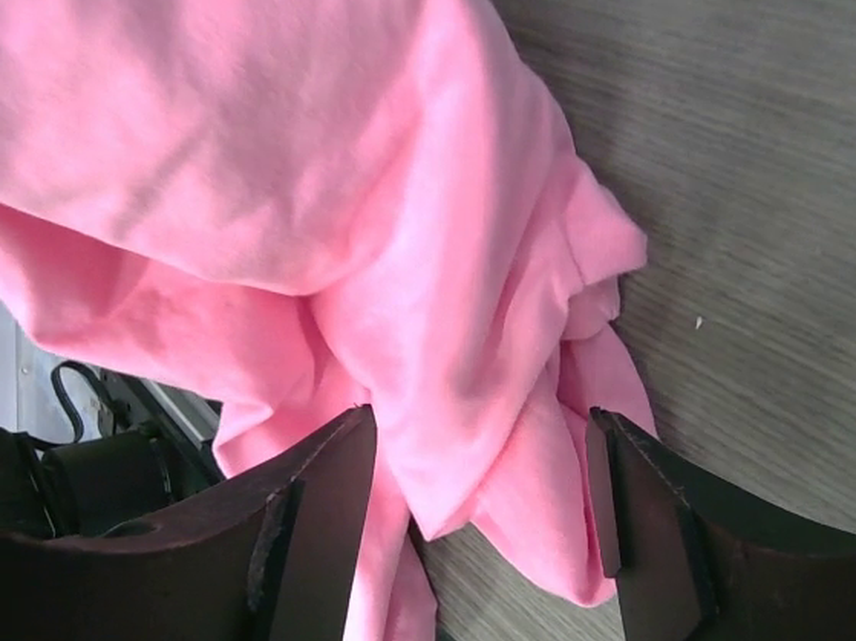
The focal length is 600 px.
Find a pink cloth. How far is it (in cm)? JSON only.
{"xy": [297, 204], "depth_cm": 14.9}
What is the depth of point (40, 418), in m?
0.575
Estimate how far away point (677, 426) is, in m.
0.181
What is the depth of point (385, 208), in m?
0.162
